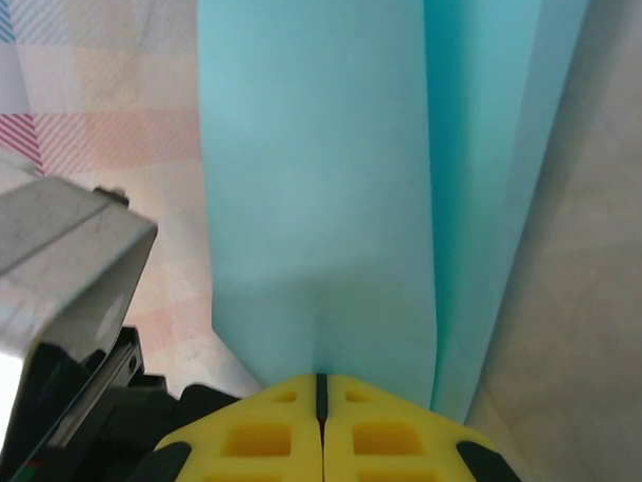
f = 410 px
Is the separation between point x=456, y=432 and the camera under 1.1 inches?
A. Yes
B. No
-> B
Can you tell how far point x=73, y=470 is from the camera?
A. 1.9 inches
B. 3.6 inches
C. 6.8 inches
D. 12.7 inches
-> B
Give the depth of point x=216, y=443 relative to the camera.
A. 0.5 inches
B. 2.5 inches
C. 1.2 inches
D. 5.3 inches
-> B
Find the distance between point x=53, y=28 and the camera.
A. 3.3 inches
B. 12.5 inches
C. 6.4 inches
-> B
